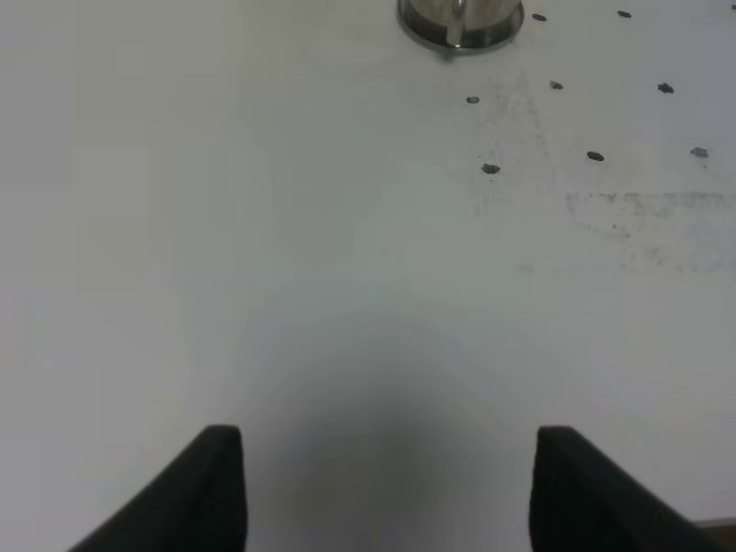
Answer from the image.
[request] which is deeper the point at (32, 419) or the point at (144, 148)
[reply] The point at (144, 148).
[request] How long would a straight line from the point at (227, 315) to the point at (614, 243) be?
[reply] 22.8 cm.
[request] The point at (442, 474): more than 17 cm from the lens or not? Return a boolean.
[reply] True
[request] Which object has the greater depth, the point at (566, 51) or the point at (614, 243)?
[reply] The point at (566, 51).
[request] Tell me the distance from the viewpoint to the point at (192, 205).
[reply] 41.4 cm.
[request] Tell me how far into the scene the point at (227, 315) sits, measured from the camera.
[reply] 37.4 cm.
